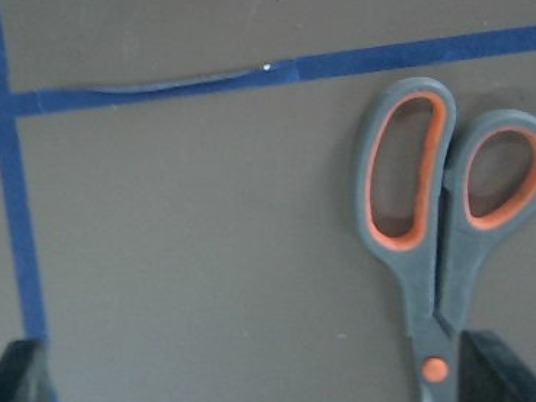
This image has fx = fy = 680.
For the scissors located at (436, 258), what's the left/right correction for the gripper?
Estimate: 8.5 cm to the right.
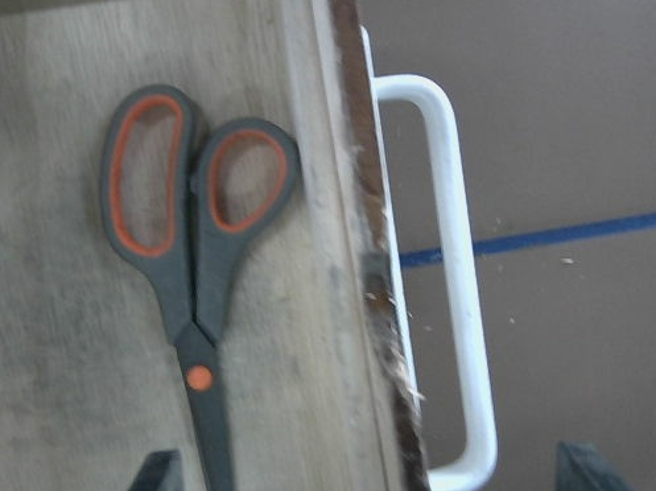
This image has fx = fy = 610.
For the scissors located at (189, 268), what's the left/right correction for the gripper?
Estimate: 6.5 cm to the left.
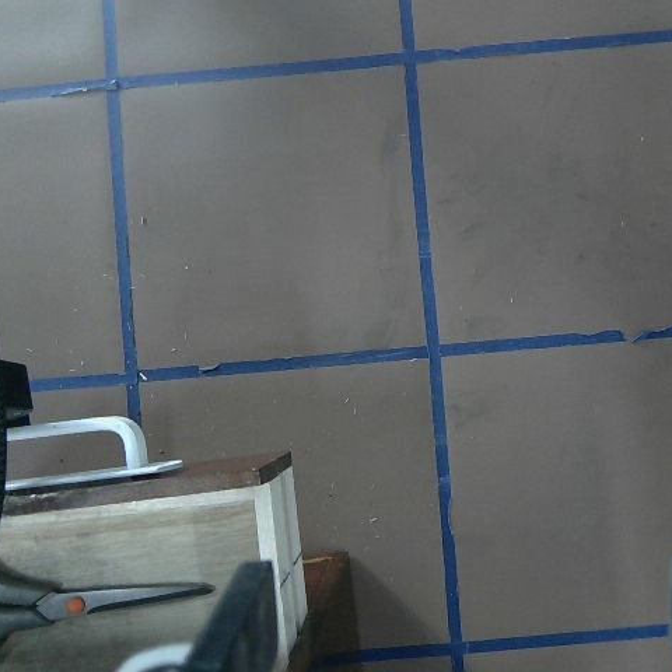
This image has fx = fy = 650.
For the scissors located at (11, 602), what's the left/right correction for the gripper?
Estimate: 24.5 cm to the left.
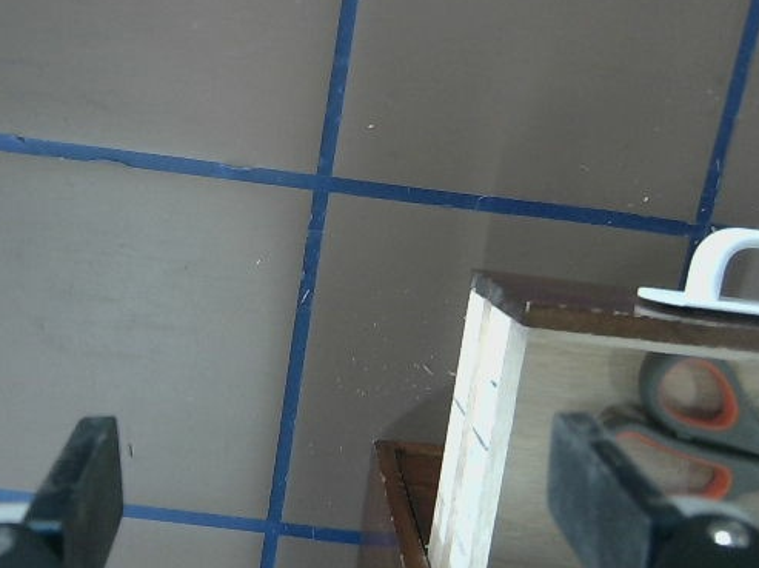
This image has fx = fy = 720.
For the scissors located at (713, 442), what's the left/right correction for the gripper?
Estimate: 18.6 cm to the right.
